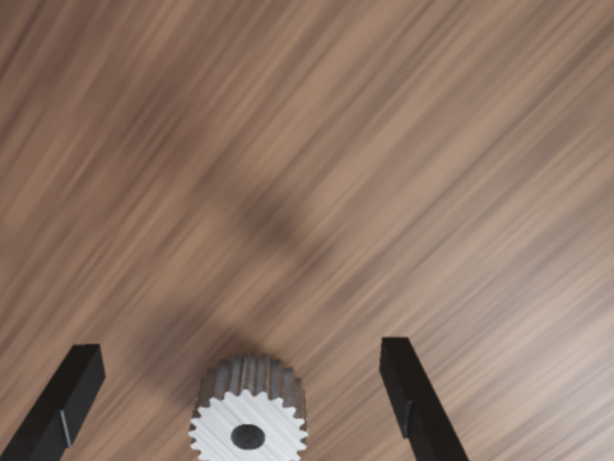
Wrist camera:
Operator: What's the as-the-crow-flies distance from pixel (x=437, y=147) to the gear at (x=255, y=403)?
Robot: 11.3cm
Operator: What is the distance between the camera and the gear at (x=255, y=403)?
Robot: 16.6cm
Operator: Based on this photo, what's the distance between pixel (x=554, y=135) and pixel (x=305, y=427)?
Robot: 13.9cm
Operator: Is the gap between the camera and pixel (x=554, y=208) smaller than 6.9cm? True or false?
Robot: False
